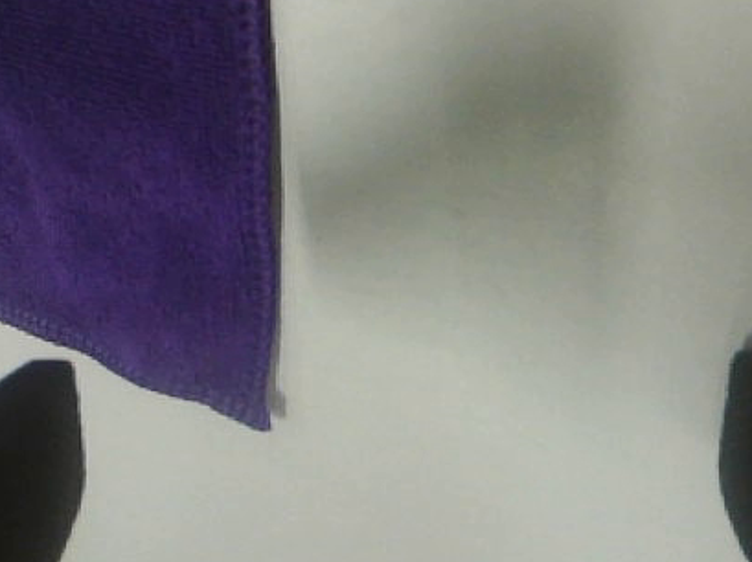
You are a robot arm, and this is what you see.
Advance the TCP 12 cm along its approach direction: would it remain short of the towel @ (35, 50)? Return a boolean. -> False
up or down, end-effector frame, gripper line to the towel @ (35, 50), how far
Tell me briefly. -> Move 3.8 cm up.
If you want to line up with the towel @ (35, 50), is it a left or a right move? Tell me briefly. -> Left, as far as I can tell.
